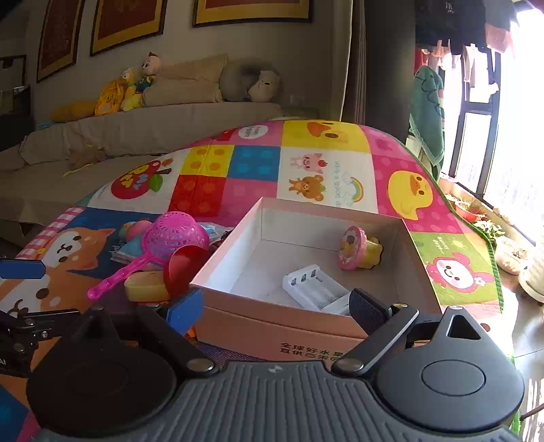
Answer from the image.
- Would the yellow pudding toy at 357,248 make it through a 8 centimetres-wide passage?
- yes
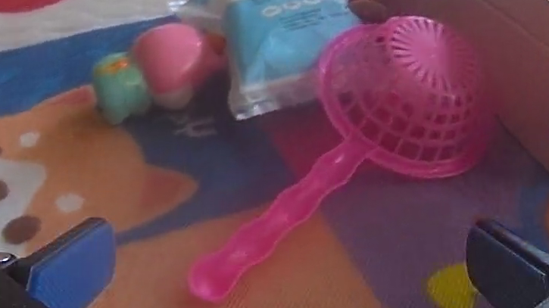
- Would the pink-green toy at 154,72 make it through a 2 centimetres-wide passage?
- no
